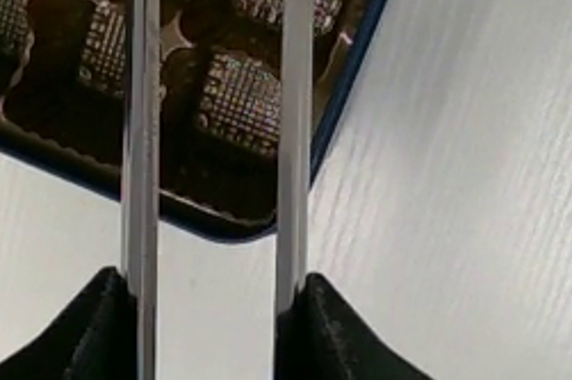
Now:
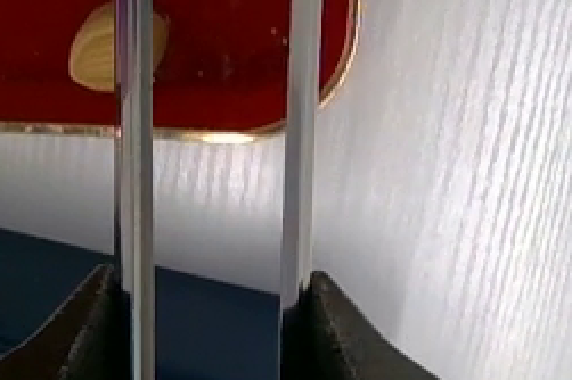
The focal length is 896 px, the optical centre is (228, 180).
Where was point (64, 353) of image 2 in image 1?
on the gripper
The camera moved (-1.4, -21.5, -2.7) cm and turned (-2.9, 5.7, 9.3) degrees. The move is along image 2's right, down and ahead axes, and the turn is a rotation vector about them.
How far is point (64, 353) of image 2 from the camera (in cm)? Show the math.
In image 1: it moves with the camera, so can't triangulate
Depth: about 10.2 cm
